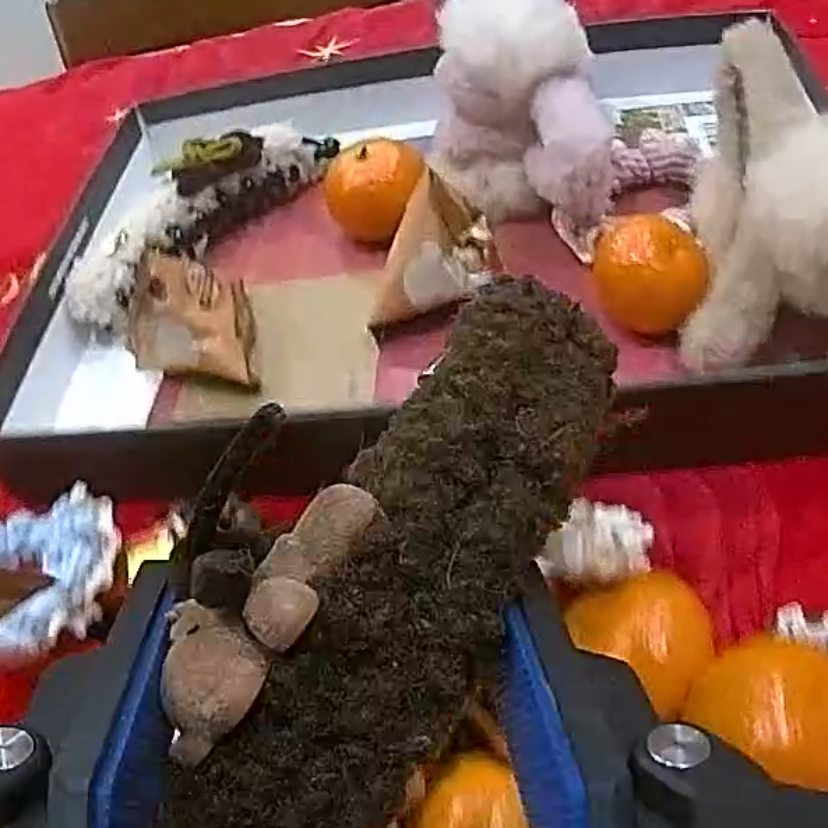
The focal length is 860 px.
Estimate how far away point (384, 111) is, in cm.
38.6
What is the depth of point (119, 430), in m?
0.25
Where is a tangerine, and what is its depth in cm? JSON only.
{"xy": [374, 173], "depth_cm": 31.5}
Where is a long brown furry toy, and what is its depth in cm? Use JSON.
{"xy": [272, 823], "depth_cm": 9.4}
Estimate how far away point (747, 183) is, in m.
0.23
